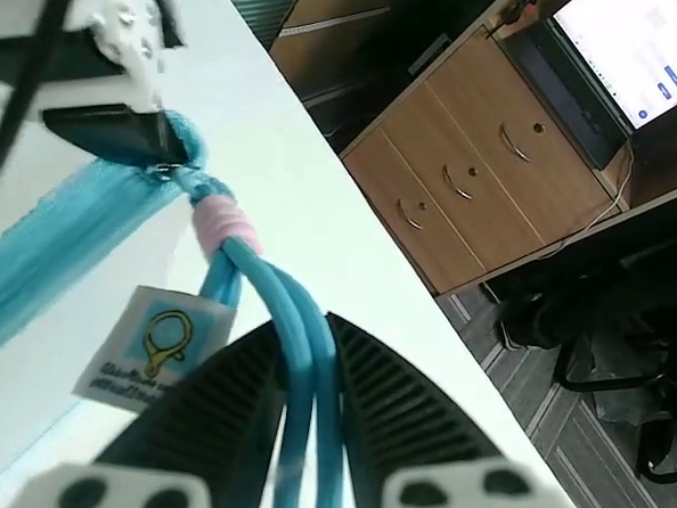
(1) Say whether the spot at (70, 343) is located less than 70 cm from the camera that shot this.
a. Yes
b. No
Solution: a.
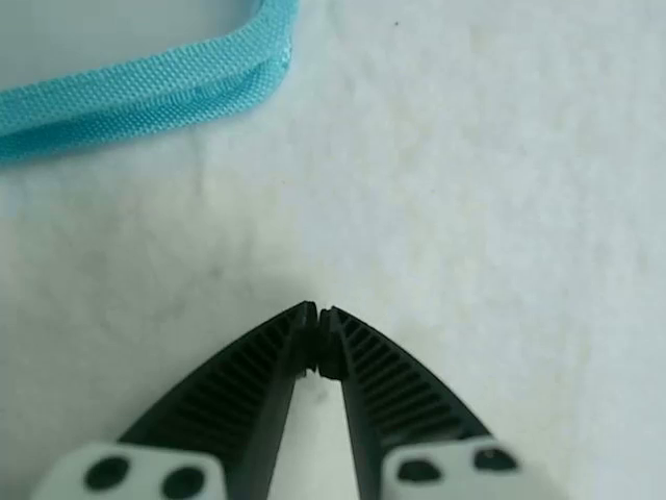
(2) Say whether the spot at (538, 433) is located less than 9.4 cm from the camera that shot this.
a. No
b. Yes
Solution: a.
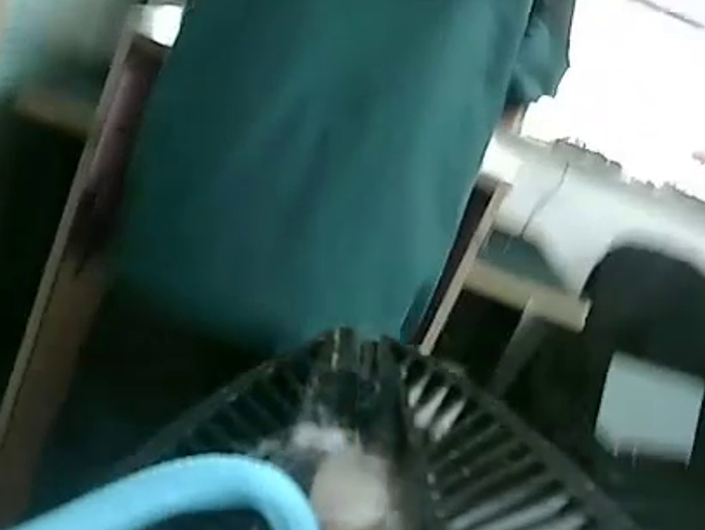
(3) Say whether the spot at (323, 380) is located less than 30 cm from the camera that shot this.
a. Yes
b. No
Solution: a.
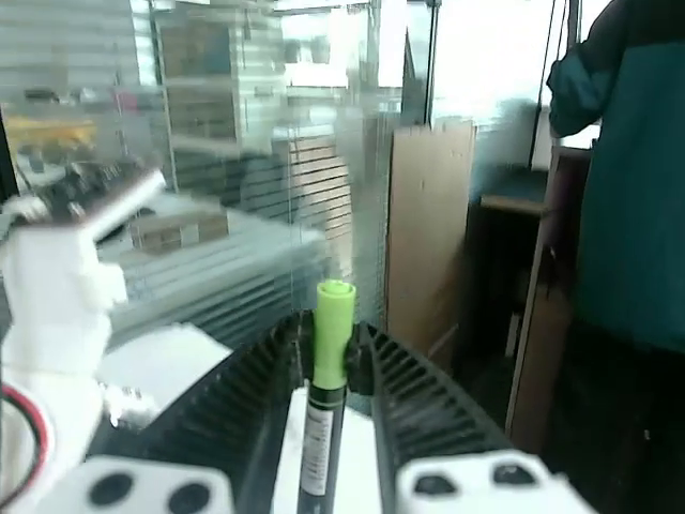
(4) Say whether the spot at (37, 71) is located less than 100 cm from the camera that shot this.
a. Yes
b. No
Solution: a.
